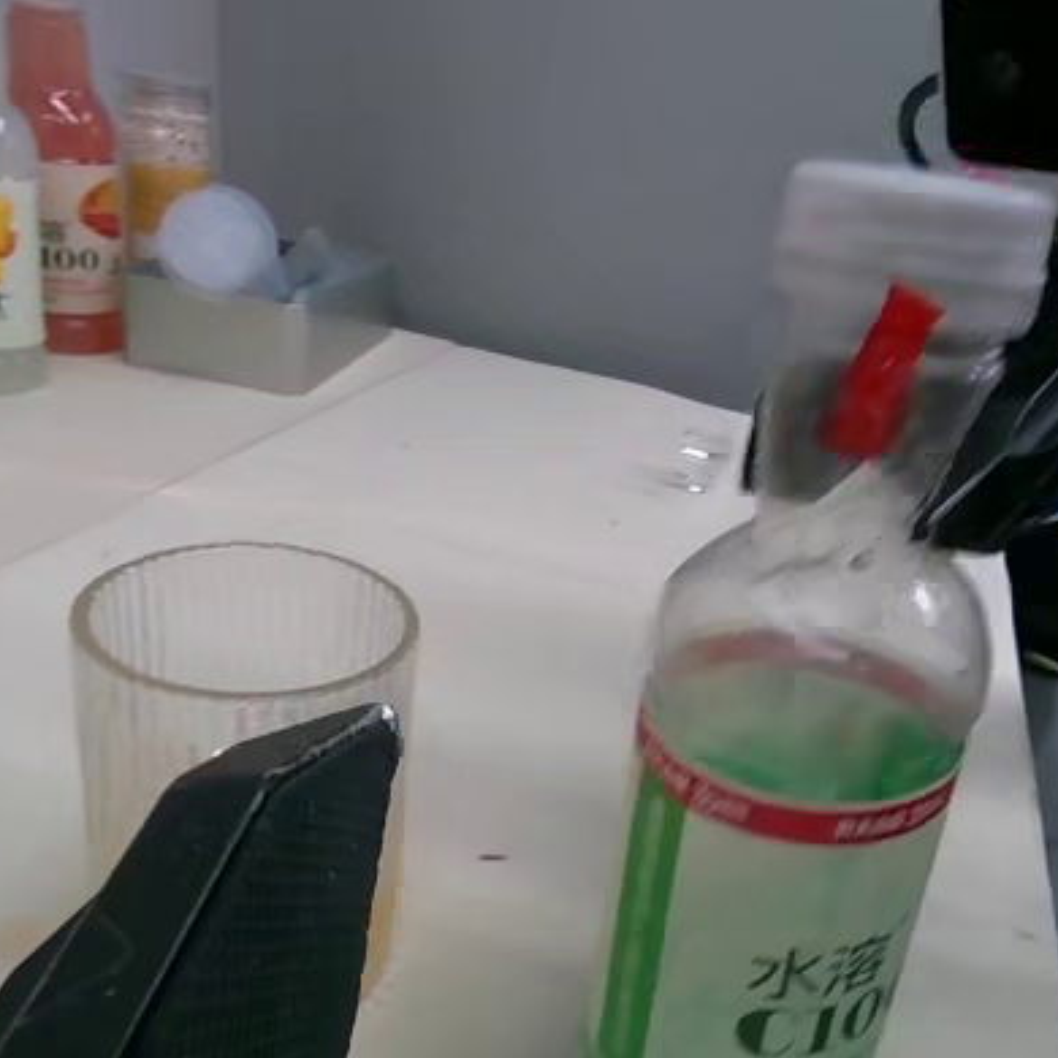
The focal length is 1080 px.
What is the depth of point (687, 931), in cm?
18.7
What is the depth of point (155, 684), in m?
0.196
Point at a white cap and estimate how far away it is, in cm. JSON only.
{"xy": [861, 226], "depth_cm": 14.7}
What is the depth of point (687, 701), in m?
0.177
